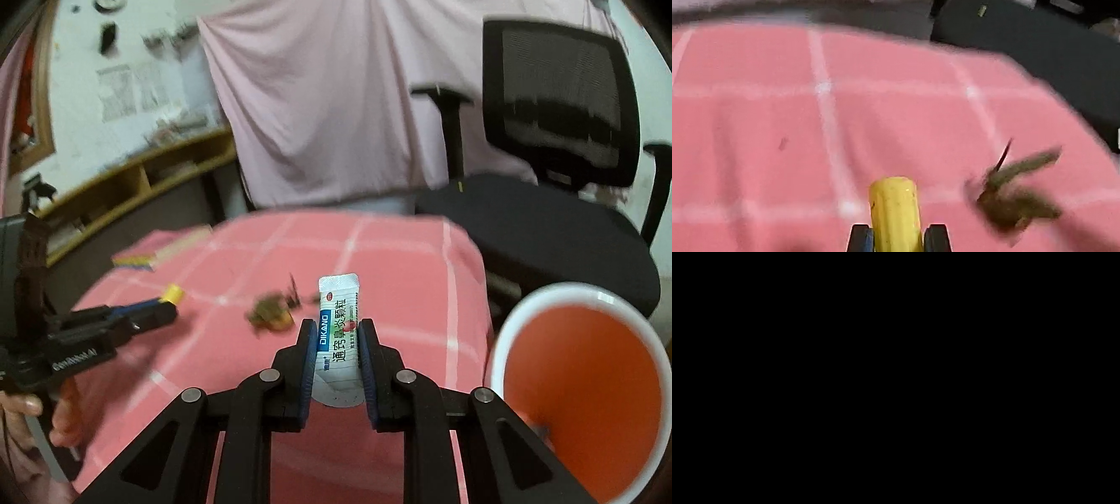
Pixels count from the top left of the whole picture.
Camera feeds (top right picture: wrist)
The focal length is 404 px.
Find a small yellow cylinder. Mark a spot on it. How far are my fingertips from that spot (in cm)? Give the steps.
Where the fingertips would meet: pixel (893, 239), depth ≈ 13.1 cm
Small yellow cylinder: pixel (894, 230), depth ≈ 11.6 cm
Ahead = object depth - fingertip depth = 11.6 - 13.1 = -1.5 cm
Right of the fingertips ≈ 0.0 cm
Down from the fingertips ≈ -0.6 cm
Total distance = √(ahead² + right² + down²) = √((-1.5)² + 0.0² + (-0.6)²) = 1.6 cm
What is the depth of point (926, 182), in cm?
20.8
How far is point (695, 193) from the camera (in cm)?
17.4
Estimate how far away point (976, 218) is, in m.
0.192
